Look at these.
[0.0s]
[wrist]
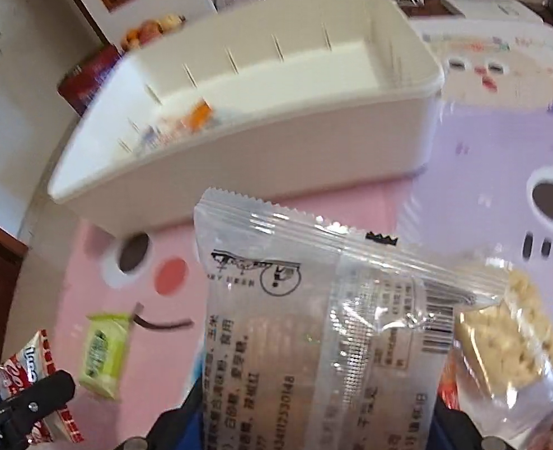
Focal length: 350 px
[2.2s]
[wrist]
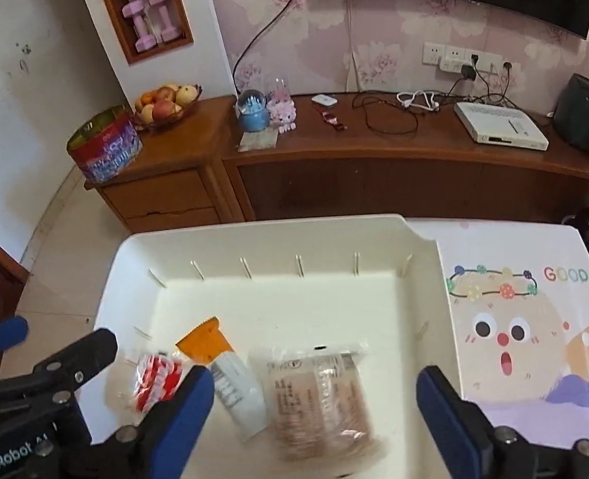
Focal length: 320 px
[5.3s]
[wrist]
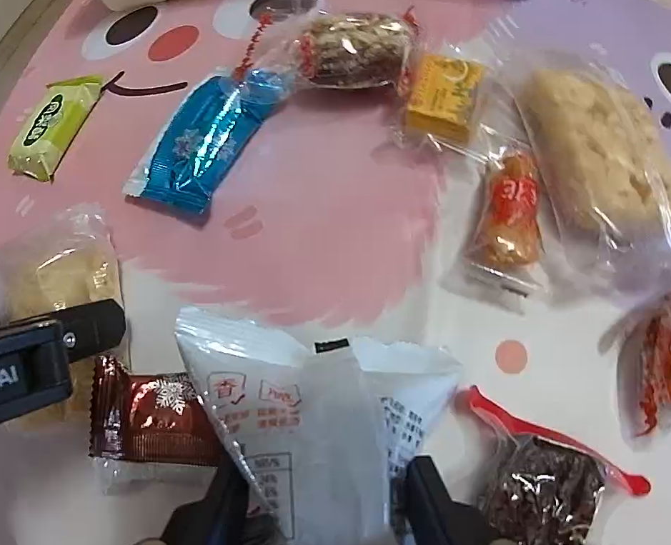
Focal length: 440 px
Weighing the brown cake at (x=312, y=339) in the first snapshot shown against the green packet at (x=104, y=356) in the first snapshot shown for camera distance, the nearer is the brown cake.
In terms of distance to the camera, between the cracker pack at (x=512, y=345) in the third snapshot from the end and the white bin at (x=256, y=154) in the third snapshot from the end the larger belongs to the white bin.
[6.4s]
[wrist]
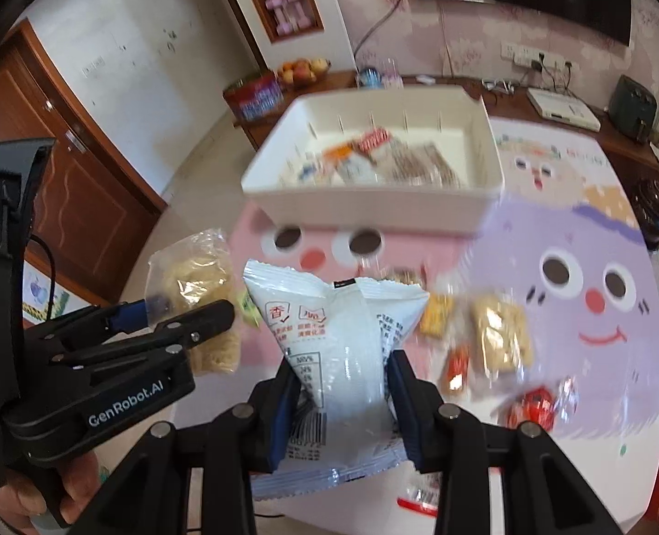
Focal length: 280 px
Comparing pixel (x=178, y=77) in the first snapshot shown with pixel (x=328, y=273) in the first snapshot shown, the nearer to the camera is pixel (x=328, y=273) in the first snapshot shown.
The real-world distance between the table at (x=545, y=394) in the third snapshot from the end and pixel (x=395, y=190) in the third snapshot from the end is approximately 92.1 cm.
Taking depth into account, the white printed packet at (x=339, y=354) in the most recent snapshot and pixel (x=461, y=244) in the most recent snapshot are 26.6 cm apart.
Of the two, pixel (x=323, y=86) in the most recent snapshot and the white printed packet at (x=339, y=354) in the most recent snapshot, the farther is pixel (x=323, y=86) in the most recent snapshot.
